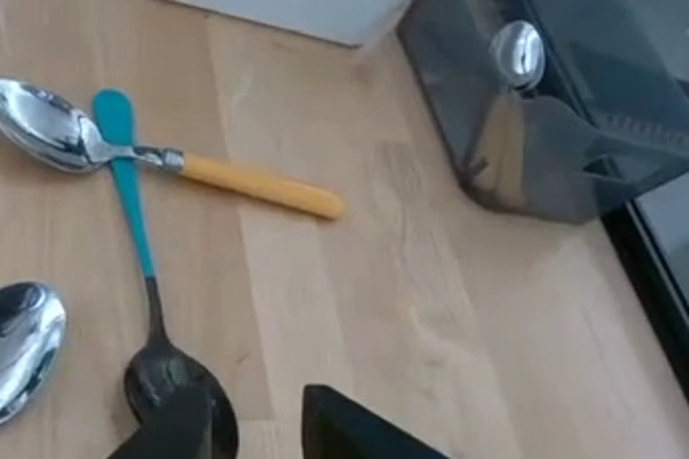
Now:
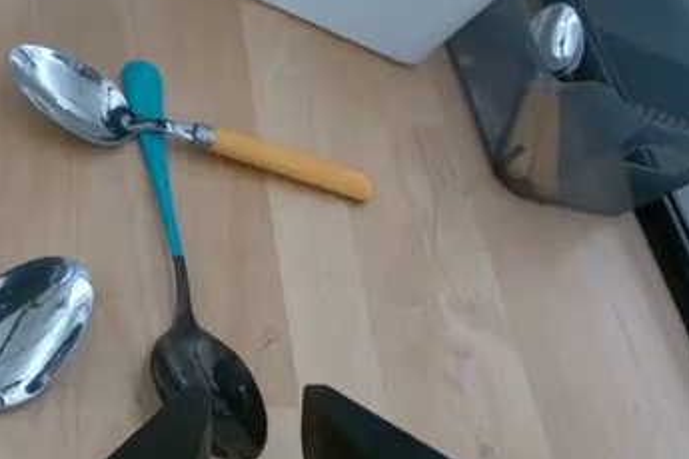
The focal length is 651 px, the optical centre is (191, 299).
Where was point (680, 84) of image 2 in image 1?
[636, 96]
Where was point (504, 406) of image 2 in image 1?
[475, 413]
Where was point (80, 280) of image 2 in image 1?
[54, 304]
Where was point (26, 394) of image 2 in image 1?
[2, 416]
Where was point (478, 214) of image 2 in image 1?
[446, 227]
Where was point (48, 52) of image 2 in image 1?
[18, 85]
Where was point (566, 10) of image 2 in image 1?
[526, 28]
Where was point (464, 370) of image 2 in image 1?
[435, 379]
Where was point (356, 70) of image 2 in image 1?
[323, 92]
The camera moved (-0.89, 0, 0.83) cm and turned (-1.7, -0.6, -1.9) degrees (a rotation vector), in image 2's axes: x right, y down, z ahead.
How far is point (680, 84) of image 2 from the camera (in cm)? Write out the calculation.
Same point in image 1: (636, 96)
Lens distortion: small
Corrected for the turn = (636, 96) rotated by (1.7, 0.6, 1.9) degrees = (657, 88)
Disparity in x = 657 − 680 = -23 px
Pixels from centre = 657 − 191 = 466 px
Depth = (focal length × move right − pixels from centre × move ahead) ÷ disparity = (651 × (-0.89) − 466 × 0.83) ÷ (-23) = (-579.39 − 386.78) ÷ (-23) = -966.17 ÷ (-23) = 42.0 cm
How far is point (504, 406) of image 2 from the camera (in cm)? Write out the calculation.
Same point in image 1: (475, 413)
Lens distortion: small
Corrected for the turn = (475, 413) rotated by (1.7, 0.6, 1.9) degrees = (478, 403)
Disparity in x = 478 − 504 = -26 px
Pixels from centre = 478 − 191 = 287 px
Depth = (focal length × move right − pixels from centre × move ahead) ÷ disparity = (651 × (-0.89) − 287 × 0.83) ÷ (-26) = (-579.39 − 238.21) ÷ (-26) = -817.6 ÷ (-26) = 31.4 cm
